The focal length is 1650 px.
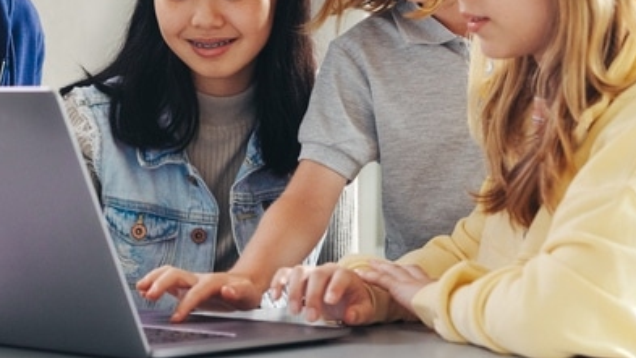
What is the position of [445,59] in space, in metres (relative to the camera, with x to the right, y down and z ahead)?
(0.14, -0.13, 1.76)

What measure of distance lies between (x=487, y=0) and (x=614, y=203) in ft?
0.81

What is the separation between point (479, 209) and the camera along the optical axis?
1.47 m

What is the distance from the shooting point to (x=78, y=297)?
3.87 ft

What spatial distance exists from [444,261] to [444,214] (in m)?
0.23

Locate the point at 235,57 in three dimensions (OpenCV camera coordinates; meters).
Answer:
(-0.09, -0.13, 1.79)

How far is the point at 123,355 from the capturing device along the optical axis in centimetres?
119

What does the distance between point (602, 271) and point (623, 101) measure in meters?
0.16

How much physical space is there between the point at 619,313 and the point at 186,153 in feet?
2.38

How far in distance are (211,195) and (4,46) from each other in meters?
0.31

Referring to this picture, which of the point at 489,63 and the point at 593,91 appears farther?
the point at 489,63

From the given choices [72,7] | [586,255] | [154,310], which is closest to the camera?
[586,255]

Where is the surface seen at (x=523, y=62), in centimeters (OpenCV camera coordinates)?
(18, -10, 147)

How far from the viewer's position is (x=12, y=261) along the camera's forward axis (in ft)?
3.99

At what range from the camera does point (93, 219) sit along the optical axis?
3.68 feet

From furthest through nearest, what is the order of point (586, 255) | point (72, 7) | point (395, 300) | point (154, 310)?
point (72, 7)
point (154, 310)
point (395, 300)
point (586, 255)

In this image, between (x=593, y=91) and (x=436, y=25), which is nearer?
(x=593, y=91)

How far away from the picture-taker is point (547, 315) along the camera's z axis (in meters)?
1.18

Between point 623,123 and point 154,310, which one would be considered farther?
point 154,310

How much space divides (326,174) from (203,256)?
0.17 metres

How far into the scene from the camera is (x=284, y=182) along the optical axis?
1.79 metres

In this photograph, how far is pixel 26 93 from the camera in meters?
1.09

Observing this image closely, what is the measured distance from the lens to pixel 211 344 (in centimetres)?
122
